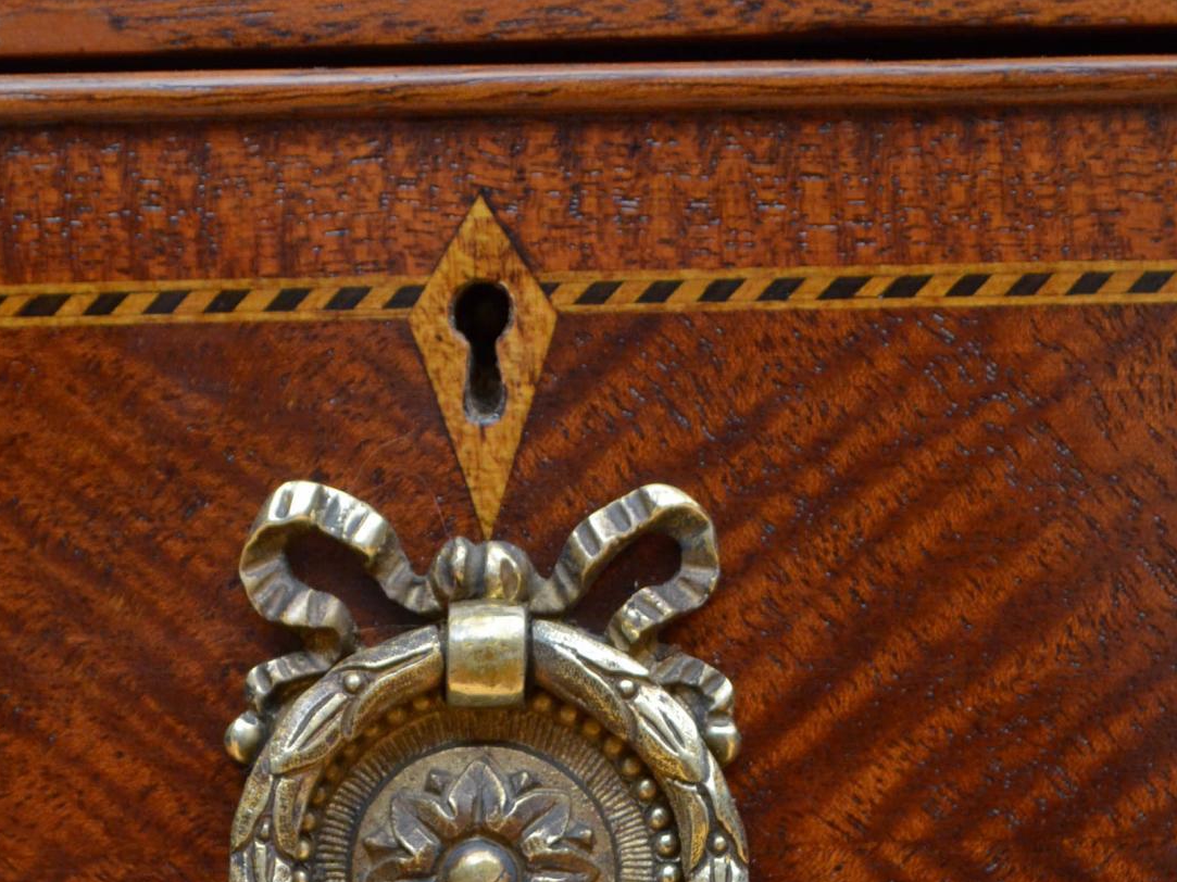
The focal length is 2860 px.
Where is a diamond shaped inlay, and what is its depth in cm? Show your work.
Position in the image: (484, 352)
Edges: (478, 197), (489, 533)
Span in pixels = √((489 − 478)² + (533 − 197)²) = 336 px
Actual span ≈ 3.5 cm
Distance = focal length × actual span ÷ span in pixels = 2860 × 3.5 ÷ 336 = 29.8 cm
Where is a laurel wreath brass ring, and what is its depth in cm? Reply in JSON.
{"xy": [487, 827], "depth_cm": 29.4}
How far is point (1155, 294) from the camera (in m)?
0.299
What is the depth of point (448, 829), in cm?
29.4
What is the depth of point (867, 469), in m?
0.300
